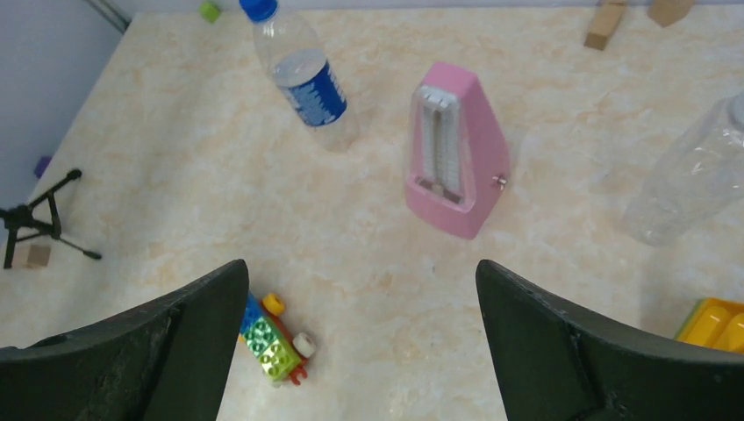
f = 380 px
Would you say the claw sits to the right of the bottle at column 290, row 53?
yes
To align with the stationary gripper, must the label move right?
yes
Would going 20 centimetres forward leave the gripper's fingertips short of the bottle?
yes
